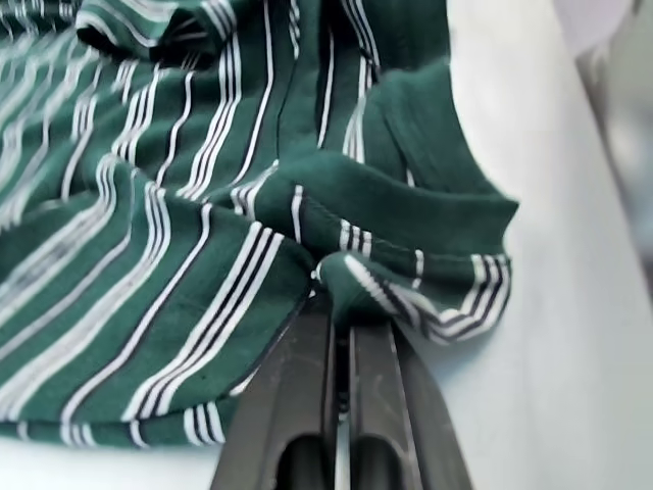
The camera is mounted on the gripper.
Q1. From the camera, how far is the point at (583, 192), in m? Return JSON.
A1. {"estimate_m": 0.119}

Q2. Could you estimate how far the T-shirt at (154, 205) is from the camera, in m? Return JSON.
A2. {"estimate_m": 0.132}

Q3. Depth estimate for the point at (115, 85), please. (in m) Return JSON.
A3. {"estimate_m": 0.171}

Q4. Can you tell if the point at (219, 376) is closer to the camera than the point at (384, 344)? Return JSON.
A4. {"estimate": false}

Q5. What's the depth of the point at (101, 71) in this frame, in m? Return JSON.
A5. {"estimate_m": 0.177}

